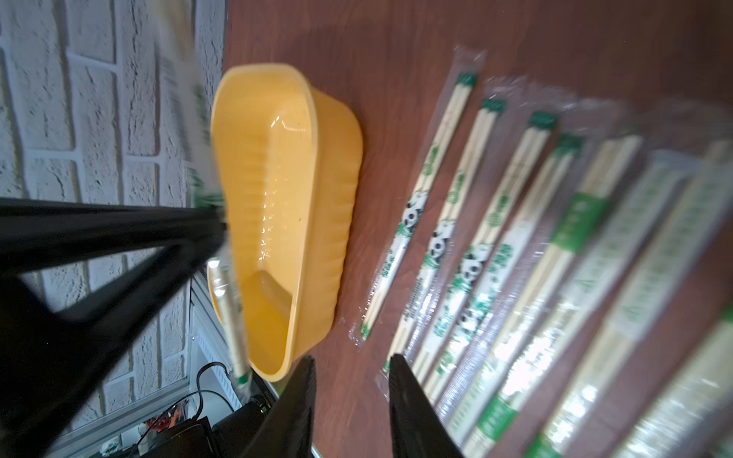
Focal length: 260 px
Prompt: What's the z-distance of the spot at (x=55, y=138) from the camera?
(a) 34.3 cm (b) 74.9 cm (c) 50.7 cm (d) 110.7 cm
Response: a

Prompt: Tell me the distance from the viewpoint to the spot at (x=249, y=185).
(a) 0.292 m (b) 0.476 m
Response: a

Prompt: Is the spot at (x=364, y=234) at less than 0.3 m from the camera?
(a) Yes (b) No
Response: a

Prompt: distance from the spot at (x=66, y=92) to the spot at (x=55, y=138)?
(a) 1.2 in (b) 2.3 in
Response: b

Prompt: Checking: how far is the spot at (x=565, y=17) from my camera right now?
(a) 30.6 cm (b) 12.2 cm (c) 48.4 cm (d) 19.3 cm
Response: b

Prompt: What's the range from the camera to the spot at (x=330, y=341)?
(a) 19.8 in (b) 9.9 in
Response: b

